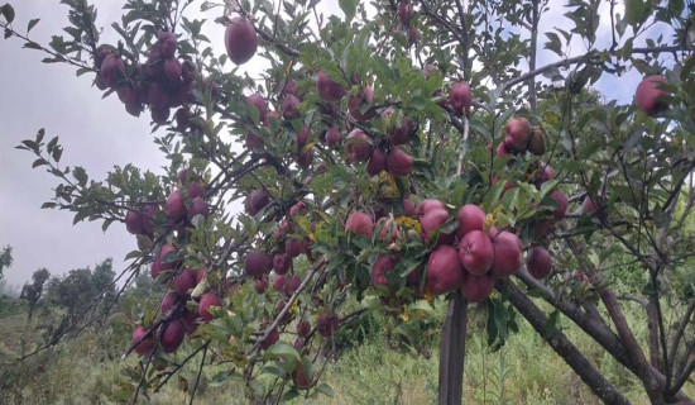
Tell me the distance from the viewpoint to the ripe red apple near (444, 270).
About 1.11 m

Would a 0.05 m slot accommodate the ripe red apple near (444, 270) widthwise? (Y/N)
N

